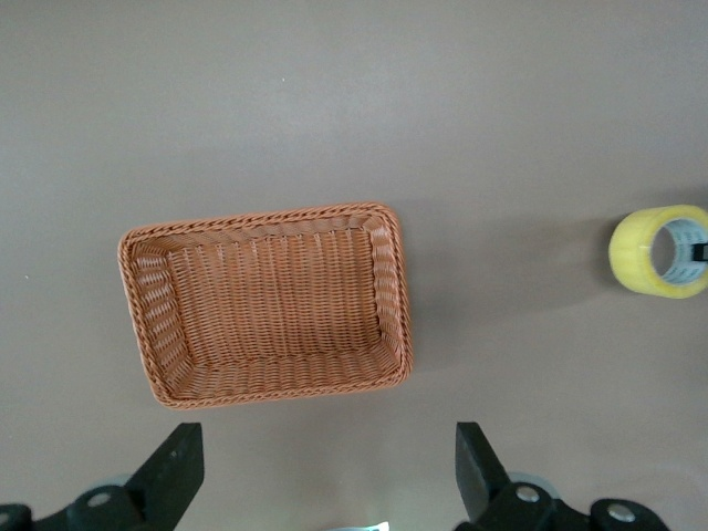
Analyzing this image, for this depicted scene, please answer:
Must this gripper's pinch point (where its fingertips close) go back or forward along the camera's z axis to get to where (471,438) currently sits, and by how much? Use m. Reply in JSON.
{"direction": "back", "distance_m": 0.031}

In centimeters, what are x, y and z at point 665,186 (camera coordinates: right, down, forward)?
(41.4, -11.3, 57.1)

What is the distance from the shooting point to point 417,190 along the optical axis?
0.560m

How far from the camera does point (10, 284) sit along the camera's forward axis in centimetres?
56.8

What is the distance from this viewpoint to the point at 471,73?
531mm

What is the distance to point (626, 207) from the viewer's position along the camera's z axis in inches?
22.63

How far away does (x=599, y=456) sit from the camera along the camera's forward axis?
25.74 inches

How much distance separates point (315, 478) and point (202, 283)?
0.337 meters

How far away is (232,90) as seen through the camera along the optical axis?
52.6 cm

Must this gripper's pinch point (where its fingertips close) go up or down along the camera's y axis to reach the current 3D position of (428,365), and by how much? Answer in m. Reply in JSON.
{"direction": "down", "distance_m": 0.074}

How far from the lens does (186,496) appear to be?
13.8 cm

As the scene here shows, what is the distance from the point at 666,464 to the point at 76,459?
0.894 metres

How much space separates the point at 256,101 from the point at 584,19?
41.6 centimetres

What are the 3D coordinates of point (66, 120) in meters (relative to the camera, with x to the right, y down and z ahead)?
(-0.361, -0.187, 0.527)

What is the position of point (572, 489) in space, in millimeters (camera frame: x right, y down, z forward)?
(337, 343, 665)

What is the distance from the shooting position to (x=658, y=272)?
0.591m

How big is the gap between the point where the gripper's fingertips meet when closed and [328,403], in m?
0.475

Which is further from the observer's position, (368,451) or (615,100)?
(368,451)

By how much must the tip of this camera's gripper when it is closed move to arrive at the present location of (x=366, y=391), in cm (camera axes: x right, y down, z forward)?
(2.2, 9.5, 39.5)

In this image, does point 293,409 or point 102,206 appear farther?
point 293,409

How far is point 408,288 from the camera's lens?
1.925 ft

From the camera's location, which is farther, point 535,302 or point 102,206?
point 535,302

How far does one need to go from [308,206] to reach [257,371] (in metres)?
0.236

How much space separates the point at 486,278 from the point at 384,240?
0.157m

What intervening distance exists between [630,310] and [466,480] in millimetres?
589
